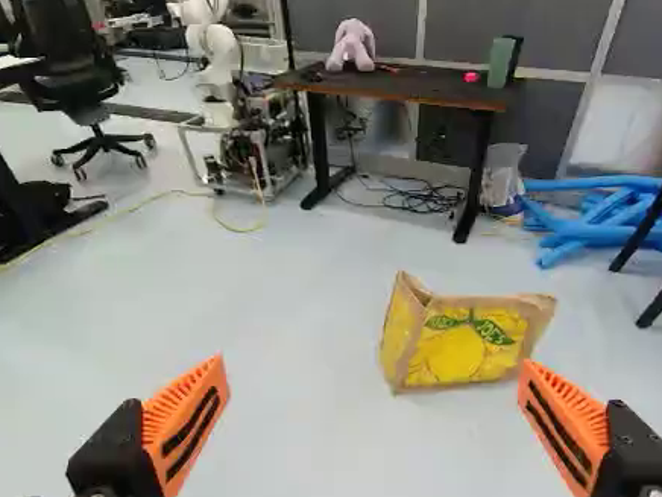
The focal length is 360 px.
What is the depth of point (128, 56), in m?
5.55
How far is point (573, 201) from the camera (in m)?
1.99
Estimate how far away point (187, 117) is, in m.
3.25
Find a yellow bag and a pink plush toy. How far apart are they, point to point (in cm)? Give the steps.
Yellow bag: pixel (442, 341), depth: about 109.3 cm
Pink plush toy: pixel (354, 44), depth: about 165.2 cm
Offset in the image plane: about 130.9 cm
Depth offset = 165.2 - 109.3 = 55.9 cm
Straight-line distance = sqrt(offset in the image plane^2 + depth offset^2) = sqrt(130.9^2 + 55.9^2) = 142.3 cm
